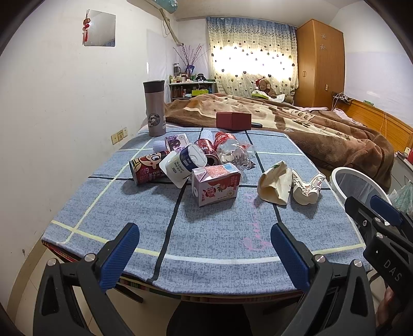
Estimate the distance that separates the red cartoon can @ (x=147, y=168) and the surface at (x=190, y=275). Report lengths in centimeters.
Somewhere around 20.0 centimeters.
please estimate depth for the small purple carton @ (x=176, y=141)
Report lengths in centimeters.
Around 34.6 centimeters.
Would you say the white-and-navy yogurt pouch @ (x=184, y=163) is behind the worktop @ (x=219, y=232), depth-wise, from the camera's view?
yes
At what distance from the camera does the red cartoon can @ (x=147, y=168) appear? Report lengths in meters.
Its depth is about 0.280 meters.
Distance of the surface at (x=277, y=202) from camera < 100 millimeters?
no
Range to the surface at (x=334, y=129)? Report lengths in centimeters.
About 87.2 centimeters from the camera.
